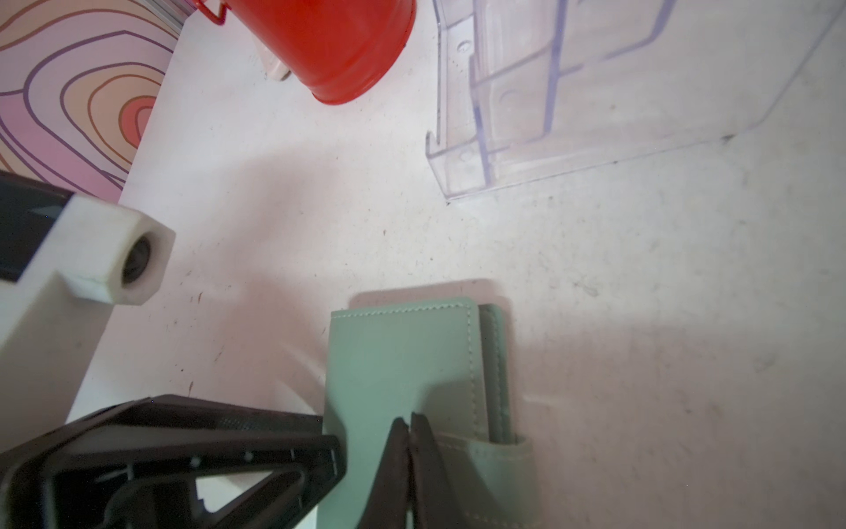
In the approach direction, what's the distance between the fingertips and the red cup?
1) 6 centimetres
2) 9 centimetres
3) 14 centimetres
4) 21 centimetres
3
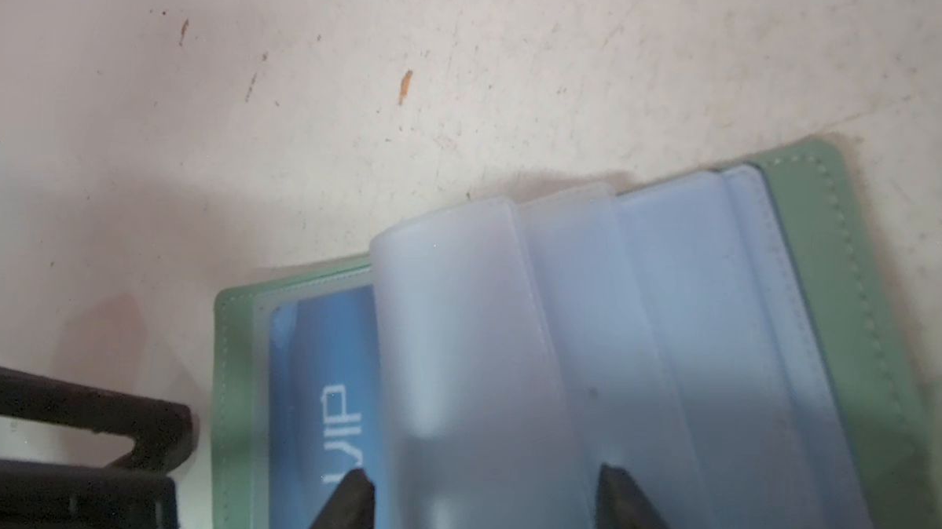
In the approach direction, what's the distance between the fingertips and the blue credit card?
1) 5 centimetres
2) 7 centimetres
1
